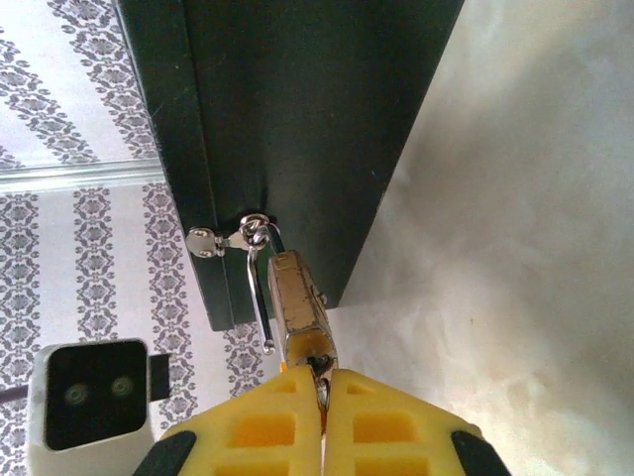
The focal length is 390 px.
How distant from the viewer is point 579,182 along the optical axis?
0.08 meters

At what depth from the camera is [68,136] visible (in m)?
0.70

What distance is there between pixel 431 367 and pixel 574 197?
8.9cm

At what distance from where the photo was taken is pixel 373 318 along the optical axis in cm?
20.2

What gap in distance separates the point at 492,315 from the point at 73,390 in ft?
0.55

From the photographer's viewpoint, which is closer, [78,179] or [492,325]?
[492,325]

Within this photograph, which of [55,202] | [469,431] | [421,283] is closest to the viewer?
[469,431]

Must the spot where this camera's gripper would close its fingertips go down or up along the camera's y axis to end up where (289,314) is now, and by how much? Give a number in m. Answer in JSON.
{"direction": "up", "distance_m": 0.019}

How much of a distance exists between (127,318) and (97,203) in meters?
0.25

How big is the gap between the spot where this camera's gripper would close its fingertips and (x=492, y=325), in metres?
0.05

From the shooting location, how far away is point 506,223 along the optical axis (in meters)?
0.10

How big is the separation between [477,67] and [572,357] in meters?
0.07

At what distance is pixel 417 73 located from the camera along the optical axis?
11.9cm

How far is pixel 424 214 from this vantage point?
13.8 cm

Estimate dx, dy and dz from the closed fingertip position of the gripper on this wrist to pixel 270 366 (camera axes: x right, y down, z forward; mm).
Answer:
(-95, 216, 696)

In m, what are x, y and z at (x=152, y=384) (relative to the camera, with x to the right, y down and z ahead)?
(-0.081, 0.069, 0.189)

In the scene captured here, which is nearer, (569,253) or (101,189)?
(569,253)

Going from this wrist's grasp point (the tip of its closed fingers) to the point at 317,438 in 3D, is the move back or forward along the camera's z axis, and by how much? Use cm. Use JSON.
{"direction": "back", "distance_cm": 3.1}

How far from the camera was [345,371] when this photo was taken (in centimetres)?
8.7

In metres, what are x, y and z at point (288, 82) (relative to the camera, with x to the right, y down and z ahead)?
(-0.008, -0.045, 0.109)

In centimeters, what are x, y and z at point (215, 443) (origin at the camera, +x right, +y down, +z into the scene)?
(-1.6, 3.2, 6.1)

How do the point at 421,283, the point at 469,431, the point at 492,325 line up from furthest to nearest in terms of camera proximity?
the point at 421,283 > the point at 492,325 > the point at 469,431

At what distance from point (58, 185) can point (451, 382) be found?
895 mm

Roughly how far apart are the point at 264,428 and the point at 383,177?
0.11 metres

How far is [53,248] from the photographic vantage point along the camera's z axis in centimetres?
77.1

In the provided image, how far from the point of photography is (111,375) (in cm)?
17.5

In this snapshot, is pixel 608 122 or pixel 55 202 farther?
pixel 55 202
